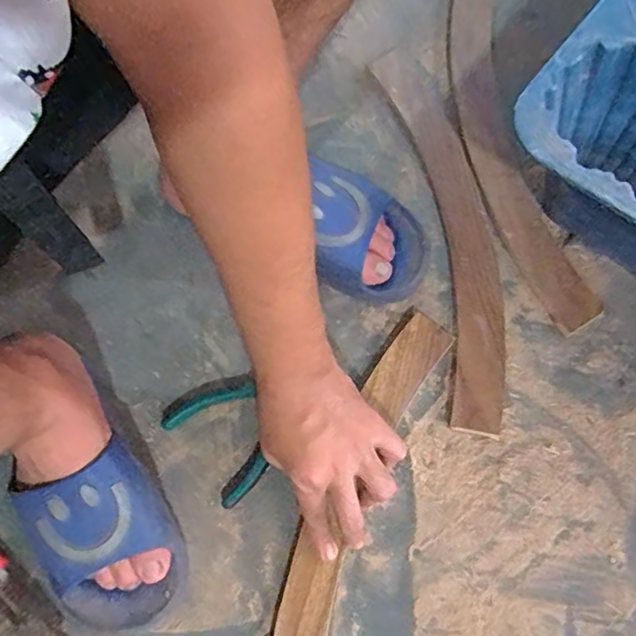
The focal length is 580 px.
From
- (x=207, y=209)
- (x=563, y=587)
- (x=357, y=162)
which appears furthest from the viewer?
(x=357, y=162)

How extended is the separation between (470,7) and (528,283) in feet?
1.178

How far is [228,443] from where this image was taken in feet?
1.800

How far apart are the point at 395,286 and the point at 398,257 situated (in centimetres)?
3.1

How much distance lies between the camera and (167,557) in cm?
49.6

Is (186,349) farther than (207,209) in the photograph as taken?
Yes

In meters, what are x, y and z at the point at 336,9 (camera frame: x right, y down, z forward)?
(0.015, -0.215, 0.427)

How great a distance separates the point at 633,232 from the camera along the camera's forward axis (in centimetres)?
53.9

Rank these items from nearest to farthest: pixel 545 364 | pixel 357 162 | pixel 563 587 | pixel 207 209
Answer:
pixel 207 209 → pixel 563 587 → pixel 545 364 → pixel 357 162

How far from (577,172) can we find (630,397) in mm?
221

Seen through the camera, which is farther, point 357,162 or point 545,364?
point 357,162

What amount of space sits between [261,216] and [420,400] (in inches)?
10.86

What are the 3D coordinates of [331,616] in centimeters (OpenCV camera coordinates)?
(1.3, 25.8, 48.2)

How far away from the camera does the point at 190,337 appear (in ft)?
1.949

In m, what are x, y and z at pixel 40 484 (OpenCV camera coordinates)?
(-0.232, 0.142, 0.495)

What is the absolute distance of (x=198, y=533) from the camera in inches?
20.55

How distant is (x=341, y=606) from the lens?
0.484 meters

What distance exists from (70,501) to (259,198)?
31.4 centimetres

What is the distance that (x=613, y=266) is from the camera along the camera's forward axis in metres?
0.569

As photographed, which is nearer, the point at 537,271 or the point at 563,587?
the point at 563,587

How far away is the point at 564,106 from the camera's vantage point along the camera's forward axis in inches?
21.41

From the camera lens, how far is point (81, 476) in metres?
0.483

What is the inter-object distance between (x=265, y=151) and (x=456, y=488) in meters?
0.348
